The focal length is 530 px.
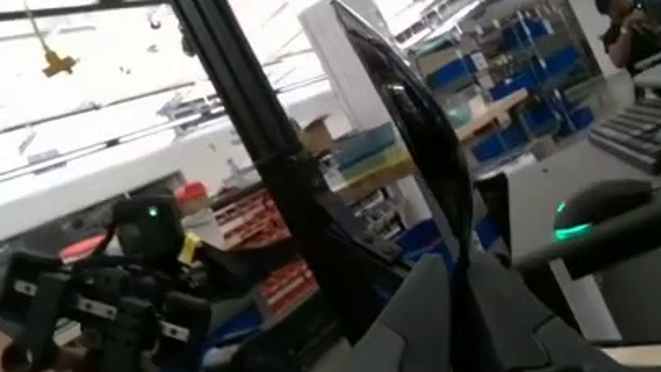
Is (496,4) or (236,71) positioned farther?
(496,4)

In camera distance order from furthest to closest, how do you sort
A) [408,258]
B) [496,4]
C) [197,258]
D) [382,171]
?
[496,4], [382,171], [197,258], [408,258]

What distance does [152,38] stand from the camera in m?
4.129

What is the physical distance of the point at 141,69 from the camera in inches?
163.42

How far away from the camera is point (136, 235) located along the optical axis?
554 mm

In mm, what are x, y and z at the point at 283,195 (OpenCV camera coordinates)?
(-33, 7, 399)

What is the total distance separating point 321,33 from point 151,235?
12.274 ft

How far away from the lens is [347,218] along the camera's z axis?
39.1 cm

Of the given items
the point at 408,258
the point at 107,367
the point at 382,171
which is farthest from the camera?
the point at 382,171

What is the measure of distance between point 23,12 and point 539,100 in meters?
3.820

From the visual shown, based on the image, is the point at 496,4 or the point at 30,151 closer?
the point at 30,151

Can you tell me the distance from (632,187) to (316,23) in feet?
12.287

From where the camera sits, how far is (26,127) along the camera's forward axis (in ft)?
12.921

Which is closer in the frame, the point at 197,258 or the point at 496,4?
the point at 197,258

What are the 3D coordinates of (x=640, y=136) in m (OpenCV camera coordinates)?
(0.465, -0.074, 0.747)

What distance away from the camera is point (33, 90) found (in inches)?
155.44

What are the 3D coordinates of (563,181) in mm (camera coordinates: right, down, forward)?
(387, -8, 842)

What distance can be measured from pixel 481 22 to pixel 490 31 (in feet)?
0.381

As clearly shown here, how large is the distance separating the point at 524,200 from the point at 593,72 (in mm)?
4147

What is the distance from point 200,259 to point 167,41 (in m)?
3.883

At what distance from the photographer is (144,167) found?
13.516 ft

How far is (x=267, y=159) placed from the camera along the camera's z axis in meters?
0.398

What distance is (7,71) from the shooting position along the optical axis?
388.0cm
